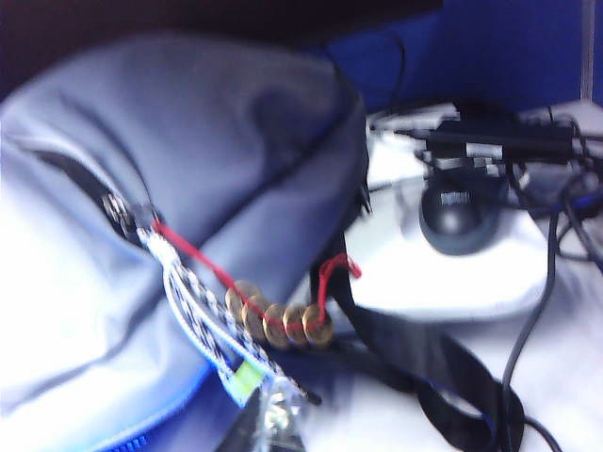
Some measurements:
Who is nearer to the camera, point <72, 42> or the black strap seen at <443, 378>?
the black strap seen at <443, 378>
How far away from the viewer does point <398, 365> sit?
around 21.5 cm
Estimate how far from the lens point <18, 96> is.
around 32.1 cm
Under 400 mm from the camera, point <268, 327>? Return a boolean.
true
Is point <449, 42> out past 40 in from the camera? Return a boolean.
false
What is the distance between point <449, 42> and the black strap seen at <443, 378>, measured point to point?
around 55.4 cm
